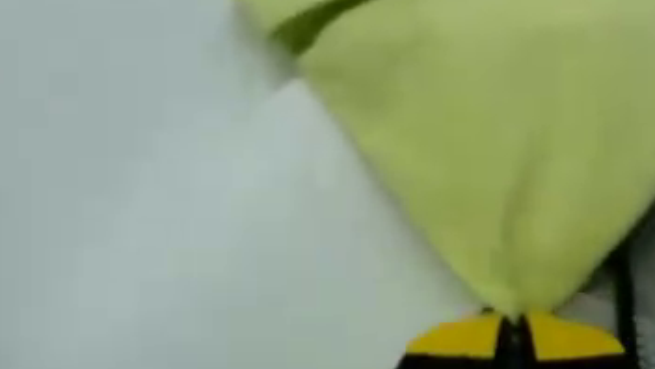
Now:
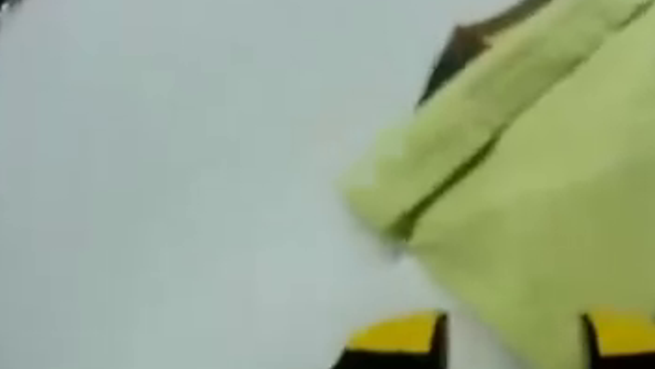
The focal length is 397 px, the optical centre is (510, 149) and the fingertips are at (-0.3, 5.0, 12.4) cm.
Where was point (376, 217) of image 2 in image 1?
[264, 13]
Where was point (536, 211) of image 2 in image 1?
[481, 45]
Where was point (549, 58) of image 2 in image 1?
out of view
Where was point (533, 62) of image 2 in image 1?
out of view
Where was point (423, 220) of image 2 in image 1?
[330, 28]
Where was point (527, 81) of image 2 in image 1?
out of view
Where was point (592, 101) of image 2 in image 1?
out of view
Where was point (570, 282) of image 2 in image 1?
[518, 140]
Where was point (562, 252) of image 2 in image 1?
[511, 101]
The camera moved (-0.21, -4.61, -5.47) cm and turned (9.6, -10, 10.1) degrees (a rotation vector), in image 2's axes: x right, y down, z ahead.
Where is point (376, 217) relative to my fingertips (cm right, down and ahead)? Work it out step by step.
Same point in image 1: (264, 13)
Lens distortion: too large to triangulate
Depth ≈ 19.1 cm
Right of the camera ≈ -6.8 cm
Down from the camera ≈ 3.4 cm
From the fingertips = (right, down, depth) - fingertips = (-6.8, 3.4, 19.1) - (-0.3, 5.0, 12.4) = (-6.5, -1.6, 6.7) cm
Would the fingertips close on that exact spot? no
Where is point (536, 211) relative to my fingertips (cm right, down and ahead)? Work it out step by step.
Same point in image 1: (481, 45)
Lens distortion: small
With the camera's turn undone = (481, 45) rotated by (-9.6, 10, -10.1) degrees = (539, 114)
Shift in y = 114 - 211 = -97 px
Pixels from centre = 114 - 149 = -35 px
Depth = (focal length × move down - pixels from centre × move ahead) / shift = (397 × (-4.61) - (-35) × (-5.47)) / (-97) = (-1830.17 - 191.45) / (-97) = -2021.62 / (-97) = 20.8 cm
Right of the camera = (x - centre x) × depth / focal length = (536 - 510) × 20.8 / 397 = 1.4 cm
Down from the camera = (y - centre y) × depth / focal length = (211 - 149) × 20.8 / 397 = 3.2 cm
From the fingertips = (right, down, depth) - fingertips = (1.4, 3.2, 20.8) - (-0.3, 5.0, 12.4) = (1.7, -1.8, 8.4) cm
Would the fingertips close on that exact spot? no
